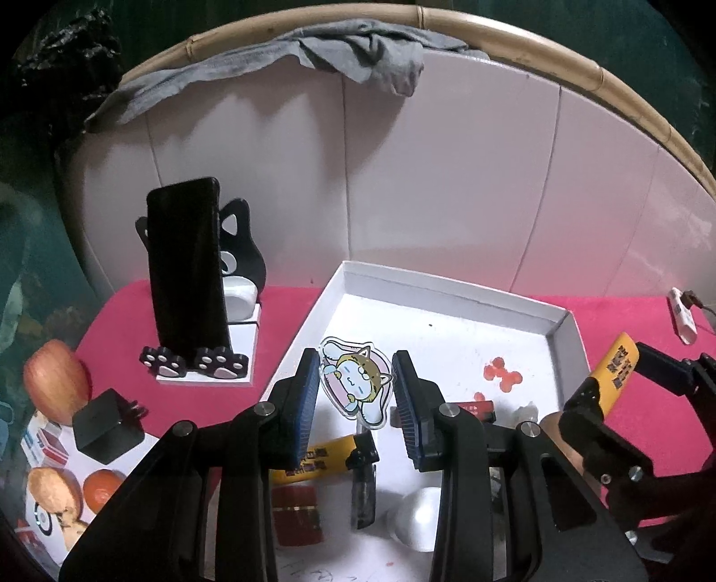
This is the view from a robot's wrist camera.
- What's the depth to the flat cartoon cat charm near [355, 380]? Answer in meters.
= 0.113
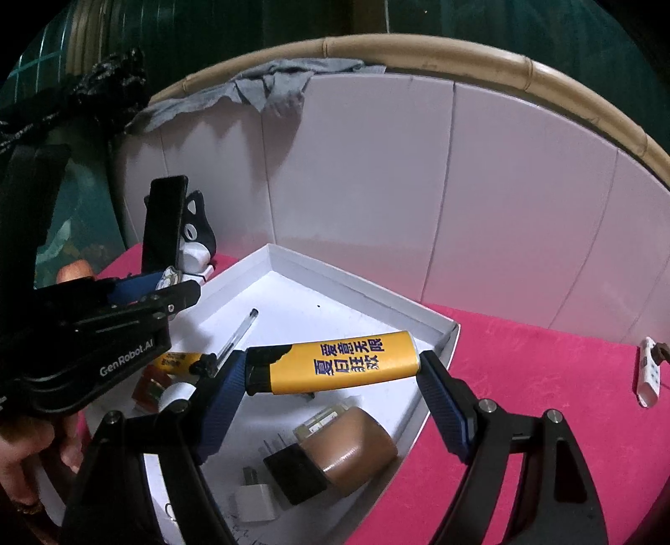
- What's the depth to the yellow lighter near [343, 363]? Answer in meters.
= 0.105
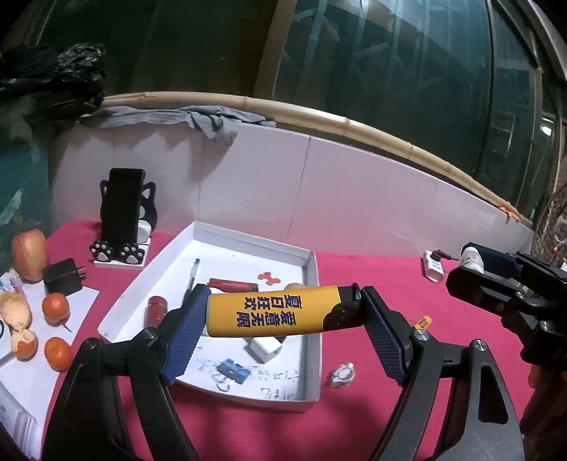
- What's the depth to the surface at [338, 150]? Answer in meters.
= 0.430
